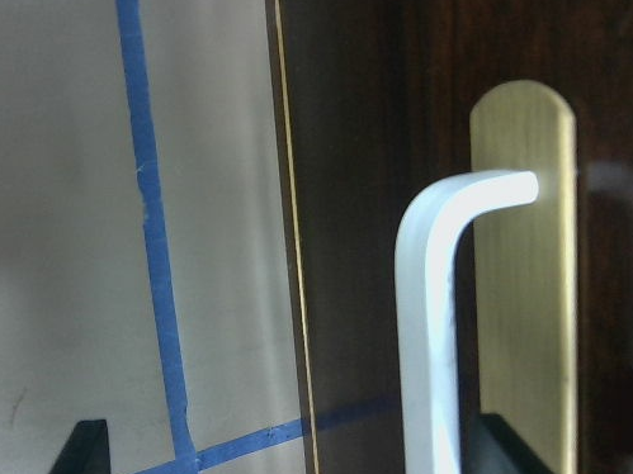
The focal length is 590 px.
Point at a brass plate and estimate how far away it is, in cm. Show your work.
Position in the image: (522, 122)
Endpoints: (476, 283), (575, 280)
Size in the image = √((575 - 476)² + (283 - 280)²) = 99 px
Physical size ≈ 2.8 cm
Distance = focal length · physical size / size in the image = 590 · 2.8 / 99 = 16.7 cm
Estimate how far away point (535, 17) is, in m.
0.15
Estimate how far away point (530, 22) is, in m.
0.15
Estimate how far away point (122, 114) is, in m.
0.27
